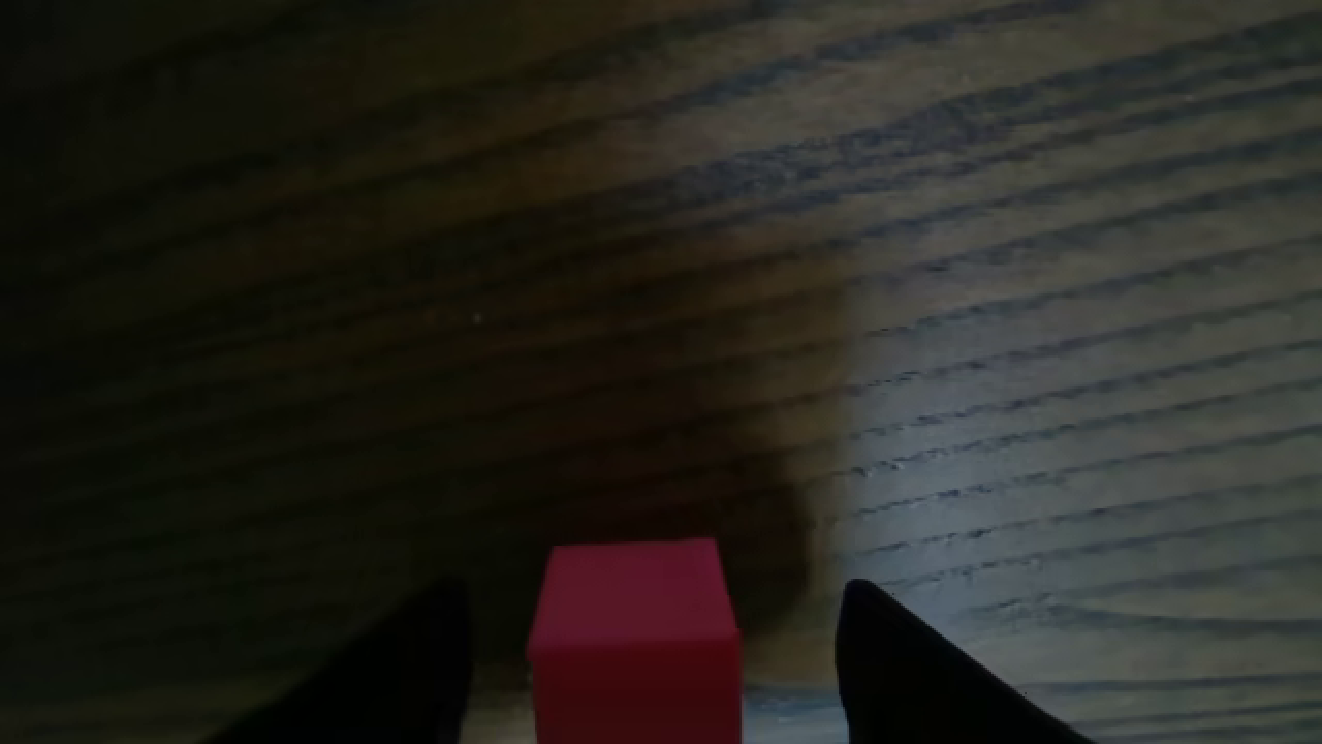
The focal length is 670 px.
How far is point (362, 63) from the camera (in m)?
0.089
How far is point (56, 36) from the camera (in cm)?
8.8
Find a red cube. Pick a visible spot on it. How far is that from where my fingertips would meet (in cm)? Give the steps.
Where the fingertips would meet: pixel (648, 621), depth: about 9.6 cm
Red cube: pixel (635, 631), depth: about 7.7 cm
Forward = object depth - fingertip depth = 7.7 - 9.6 = -1.9 cm
Right of the fingertips: about -0.2 cm
Down from the fingertips: about -0.6 cm
Total distance = sqrt(forward^2 + right^2 + down^2) = sqrt((-1.9)^2 + (-0.2)^2 + (-0.6)^2) = 2.0 cm
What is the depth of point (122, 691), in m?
0.108
